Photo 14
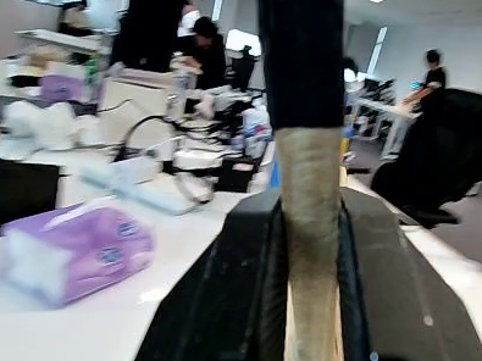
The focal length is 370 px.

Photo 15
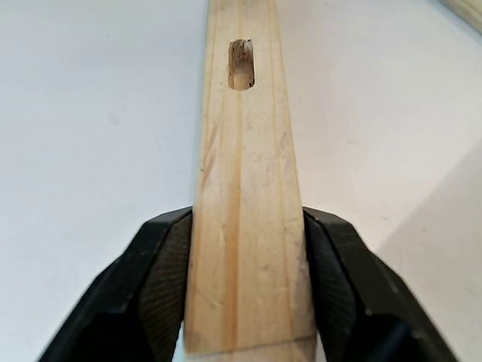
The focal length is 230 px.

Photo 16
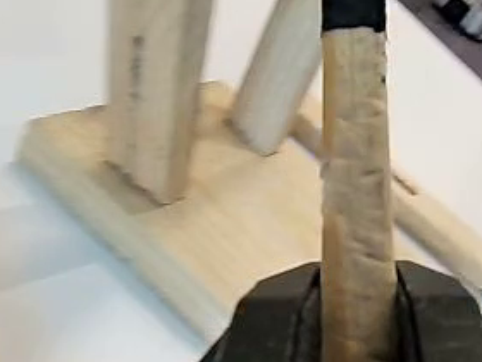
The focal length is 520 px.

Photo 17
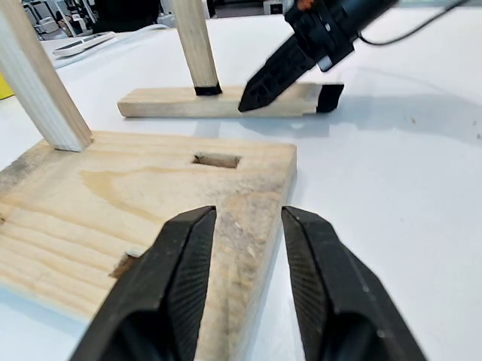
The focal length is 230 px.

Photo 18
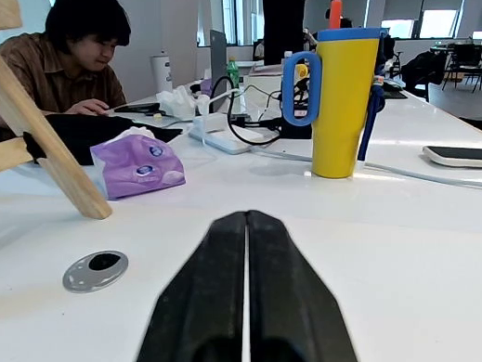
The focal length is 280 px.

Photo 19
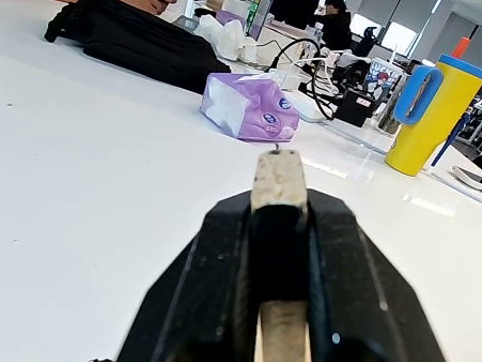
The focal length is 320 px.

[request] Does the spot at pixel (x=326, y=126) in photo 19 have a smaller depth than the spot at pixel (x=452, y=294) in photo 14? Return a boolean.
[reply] false
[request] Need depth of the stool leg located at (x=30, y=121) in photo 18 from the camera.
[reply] approx. 28.7 centimetres
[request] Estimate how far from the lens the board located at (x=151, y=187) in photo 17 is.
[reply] approx. 15.8 centimetres
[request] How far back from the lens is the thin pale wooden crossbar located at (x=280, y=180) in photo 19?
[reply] approx. 7.9 centimetres
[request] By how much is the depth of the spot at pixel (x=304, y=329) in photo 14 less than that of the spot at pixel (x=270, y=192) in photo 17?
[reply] 5.2 centimetres
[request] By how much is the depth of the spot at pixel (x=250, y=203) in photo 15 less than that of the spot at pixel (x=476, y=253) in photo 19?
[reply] 31.1 centimetres
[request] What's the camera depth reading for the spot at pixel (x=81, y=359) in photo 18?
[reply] approx. 18.5 centimetres
